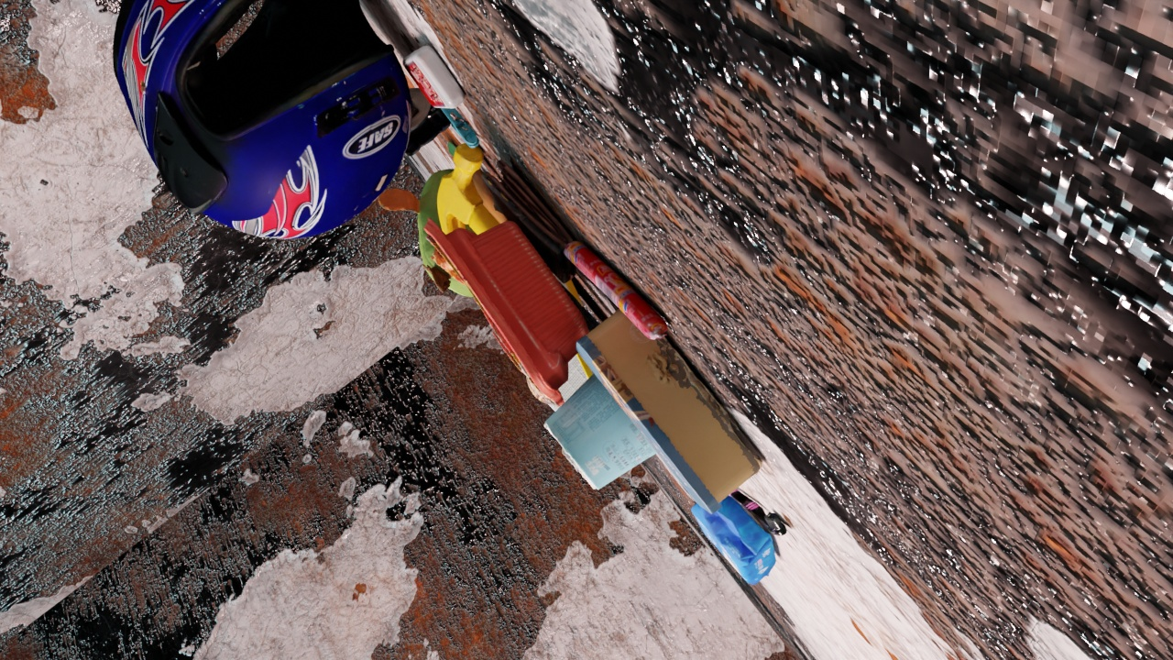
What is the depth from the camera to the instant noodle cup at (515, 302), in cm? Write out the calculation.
Opposite edges: (434, 223), (556, 403)
True size across the view ~ 19.8 cm
Size in the image = sqrt((556 - 434)**2 + (403 - 223)**2) = 217 px
Focal length ~ 840 px
Depth = focal length * true size / size in the image = 840 * 19.8 / 217 = 76.6 cm
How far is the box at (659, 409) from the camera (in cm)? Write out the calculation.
Opposite edges: (603, 320), (736, 489)
True size across the view ~ 17.1 cm
Size in the image = sqrt((736 - 603)**2 + (489 - 320)**2) = 215 px
Depth = focal length * true size / size in the image = 840 * 17.1 / 215 = 66.8 cm
